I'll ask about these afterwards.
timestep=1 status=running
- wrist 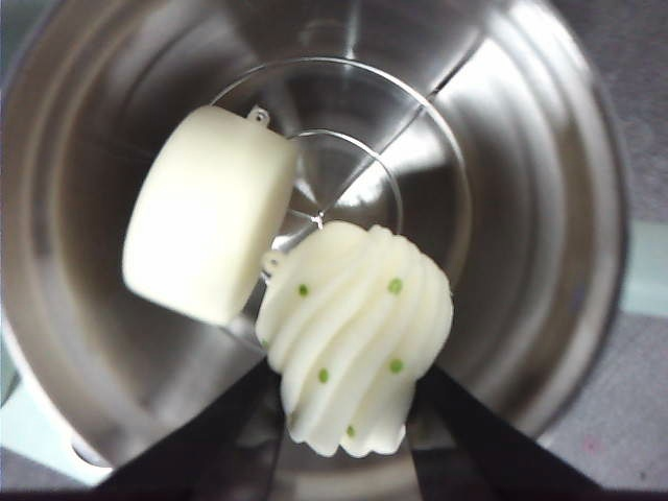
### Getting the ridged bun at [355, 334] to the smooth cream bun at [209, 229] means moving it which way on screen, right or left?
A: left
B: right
A: left

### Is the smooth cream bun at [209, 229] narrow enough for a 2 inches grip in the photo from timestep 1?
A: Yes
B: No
A: Yes

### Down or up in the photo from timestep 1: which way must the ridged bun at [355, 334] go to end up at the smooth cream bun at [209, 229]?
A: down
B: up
B: up

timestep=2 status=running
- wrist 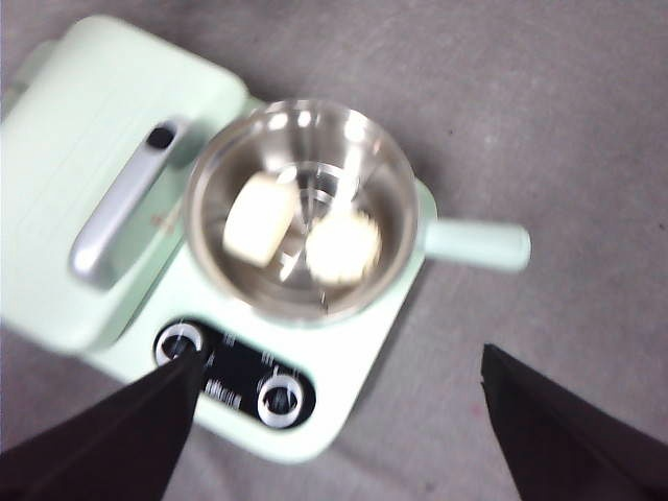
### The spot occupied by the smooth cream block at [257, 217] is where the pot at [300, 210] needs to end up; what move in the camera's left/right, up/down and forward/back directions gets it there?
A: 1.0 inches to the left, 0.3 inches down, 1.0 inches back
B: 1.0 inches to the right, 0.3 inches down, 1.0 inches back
A: 1.0 inches to the left, 0.3 inches down, 1.0 inches back

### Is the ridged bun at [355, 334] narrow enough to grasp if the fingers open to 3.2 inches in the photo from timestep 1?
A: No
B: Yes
B: Yes

